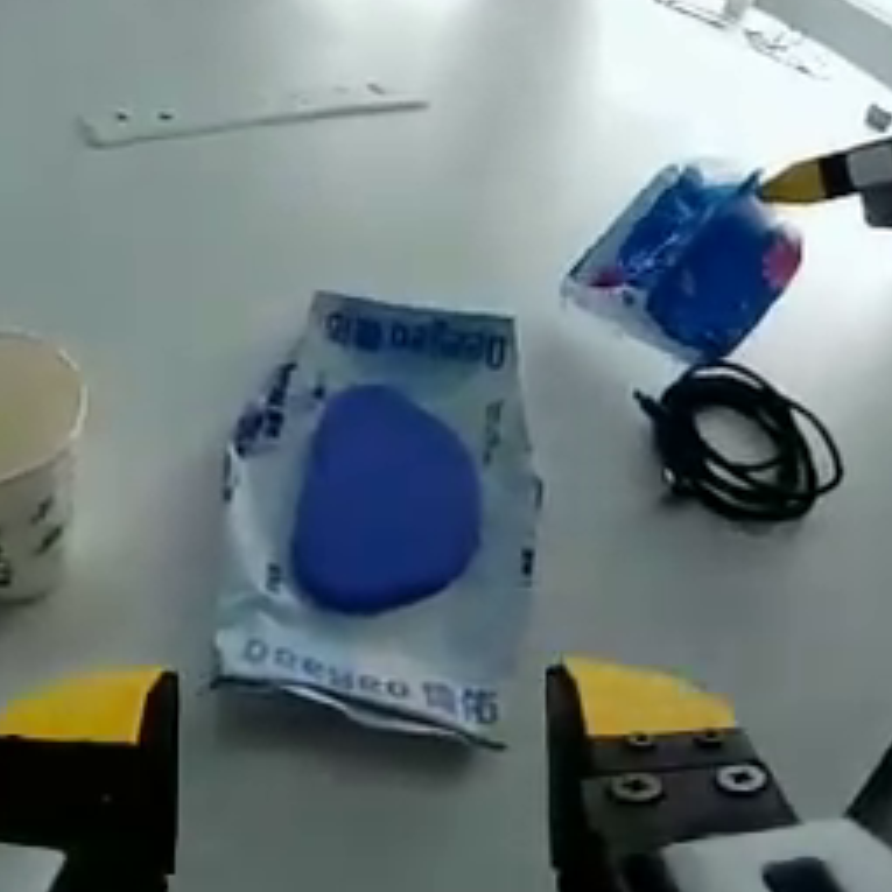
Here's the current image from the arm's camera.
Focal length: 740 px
> Give me the depth of the blue-and-white packet at (x=425, y=669).
9.4 in
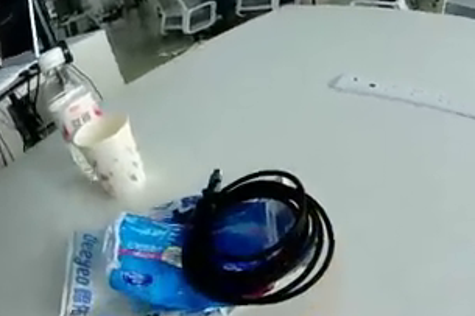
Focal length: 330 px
> Give me the depth of the paper cup at (x=111, y=151).
12.6 in
